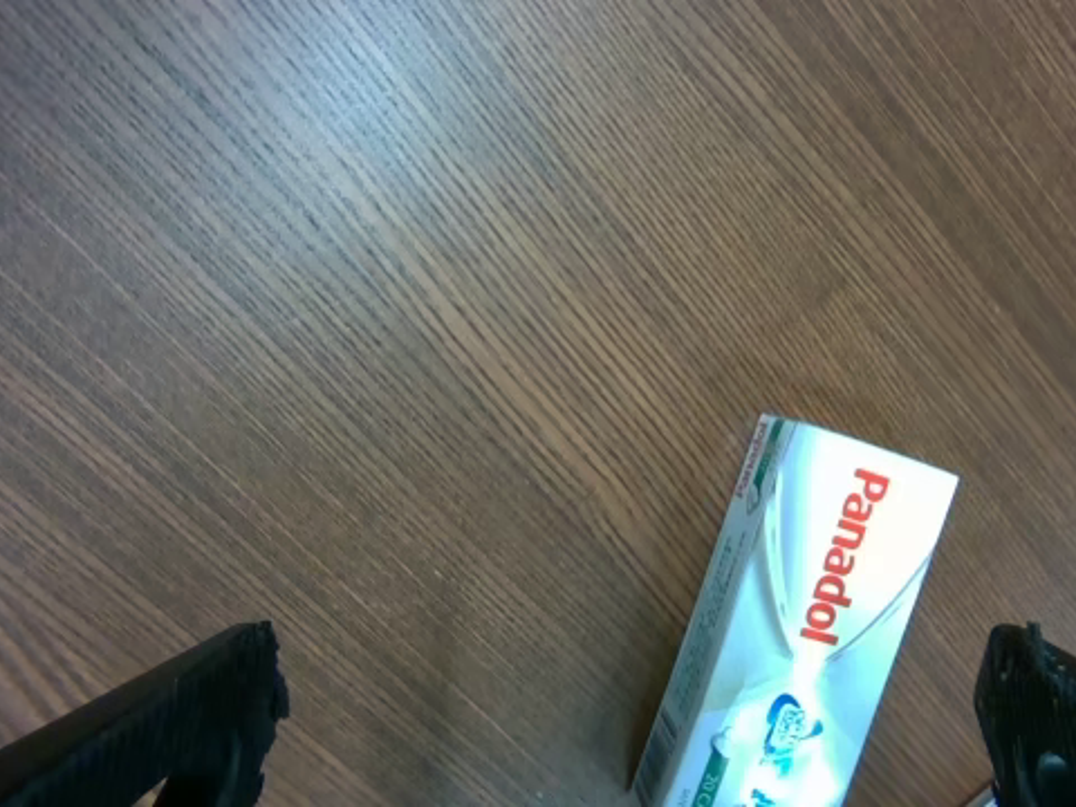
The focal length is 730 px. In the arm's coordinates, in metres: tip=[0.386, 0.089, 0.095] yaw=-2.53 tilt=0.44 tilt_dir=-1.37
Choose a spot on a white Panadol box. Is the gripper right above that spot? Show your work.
White Panadol box: at (839, 503)
Where the gripper would land: (559, 504)
Gap right in the image ≈ 0.071 m
Gap up in the image ≈ 0.003 m
Image right, in the arm's axes = (cos(yaw), sin(yaw)) = (cos(-2.53), sin(-2.53)) = (-0.819, -0.574)
Image up, in the arm's axes = (-sin(yaw), cos(yaw)) = (0.574, -0.819)
Move = gap right · image right + gap up · image up = 0.071 · (-0.819, -0.574) + 0.003 · (0.574, -0.819) = (-0.056, -0.043) m
New position = tip + move = (0.386, 0.089) + (-0.056, -0.043) = (0.330, 0.046) m
Length of the move = √((-0.056)² + (-0.043)²) = 0.071 m
Lined up (within 0.02 m)? 0.071 ≥ 0.02, so no
